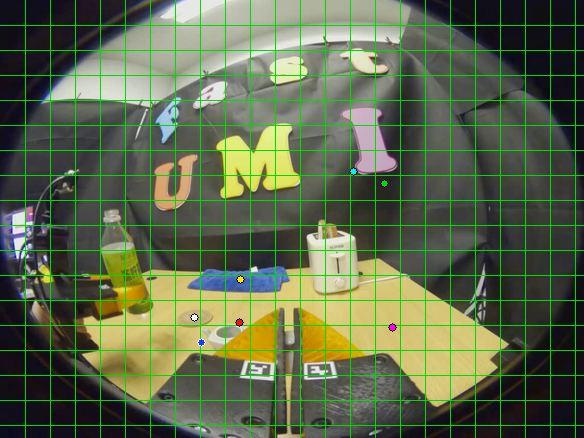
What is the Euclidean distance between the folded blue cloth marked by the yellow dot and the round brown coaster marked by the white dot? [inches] 11.1
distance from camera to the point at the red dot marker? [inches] 14.8
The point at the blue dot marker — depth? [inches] 11.0
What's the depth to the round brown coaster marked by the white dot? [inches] 15.0
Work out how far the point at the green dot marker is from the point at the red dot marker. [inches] 26.5
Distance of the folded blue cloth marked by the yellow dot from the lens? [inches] 25.9
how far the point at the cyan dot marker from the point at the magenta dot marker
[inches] 23.0
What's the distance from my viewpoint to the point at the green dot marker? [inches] 26.1
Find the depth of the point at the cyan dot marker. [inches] 27.1
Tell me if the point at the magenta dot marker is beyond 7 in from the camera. yes
